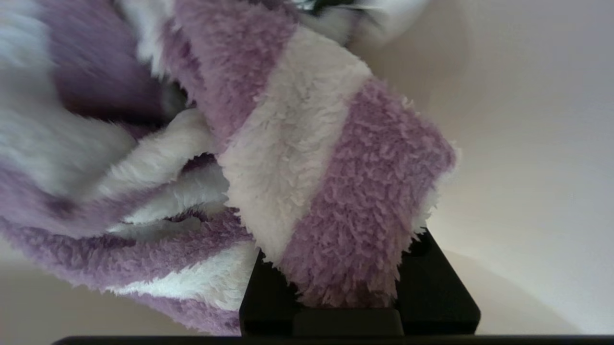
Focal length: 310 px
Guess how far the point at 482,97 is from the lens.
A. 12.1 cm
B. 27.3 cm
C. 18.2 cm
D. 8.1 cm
A
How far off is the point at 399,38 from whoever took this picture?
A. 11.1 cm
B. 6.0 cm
A
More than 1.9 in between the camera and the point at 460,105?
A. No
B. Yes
B
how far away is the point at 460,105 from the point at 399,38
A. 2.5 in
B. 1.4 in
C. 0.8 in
B
